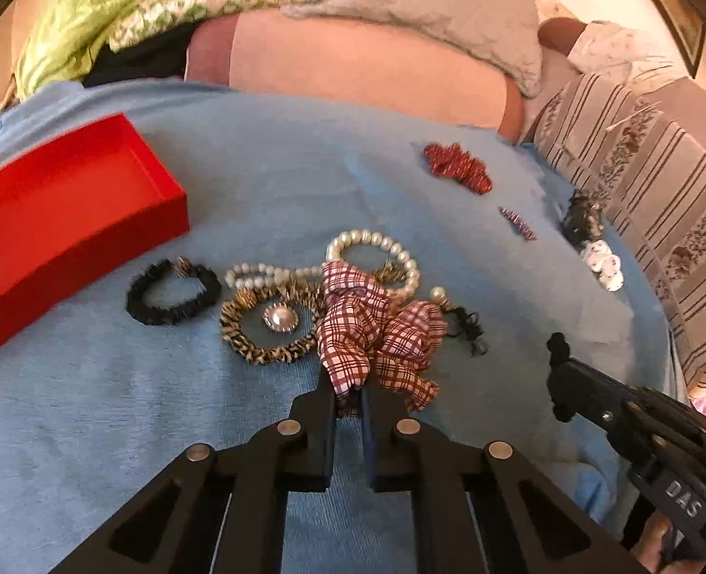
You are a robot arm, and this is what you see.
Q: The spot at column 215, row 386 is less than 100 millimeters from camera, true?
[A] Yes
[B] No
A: [B] No
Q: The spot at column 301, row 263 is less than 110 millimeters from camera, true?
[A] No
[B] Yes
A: [A] No
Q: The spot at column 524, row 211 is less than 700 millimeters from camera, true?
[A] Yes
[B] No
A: [A] Yes
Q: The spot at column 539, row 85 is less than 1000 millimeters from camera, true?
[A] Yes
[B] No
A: [A] Yes
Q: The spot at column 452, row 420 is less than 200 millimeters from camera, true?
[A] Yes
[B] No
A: [A] Yes
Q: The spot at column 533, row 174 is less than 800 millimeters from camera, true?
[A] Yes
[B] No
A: [A] Yes
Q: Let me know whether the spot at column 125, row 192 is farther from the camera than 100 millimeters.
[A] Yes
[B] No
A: [A] Yes
